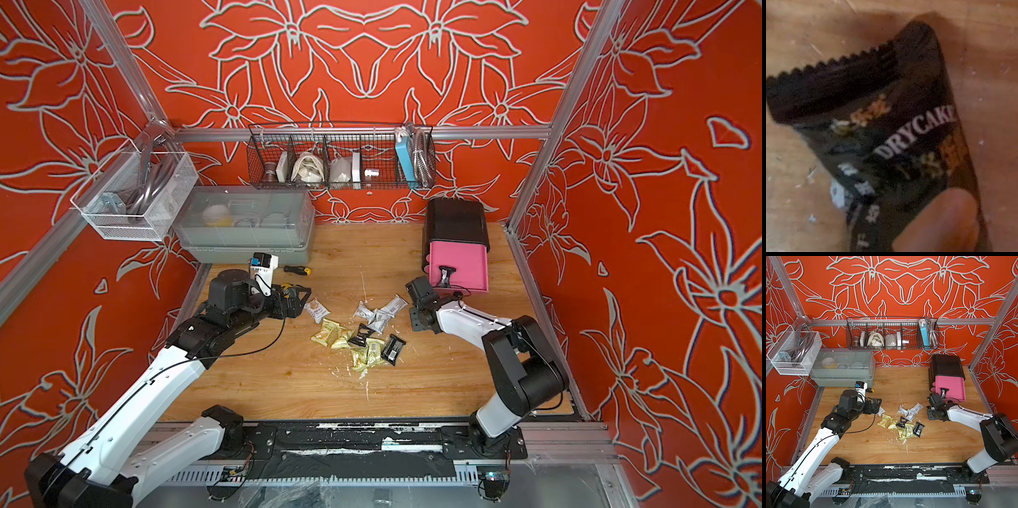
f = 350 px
The range from the camera to pixel (826, 213) is 11.6 cm.
The direct distance between pixel (798, 30) and pixel (771, 136) works out to 3.2 cm.
The z-distance from the camera to pixel (999, 251) is 12.2 cm.
The estimated depth of pixel (771, 136) from the camera is 11.3 cm.
Along the camera's viewing axis, pixel (988, 155) is 11.9 cm out.
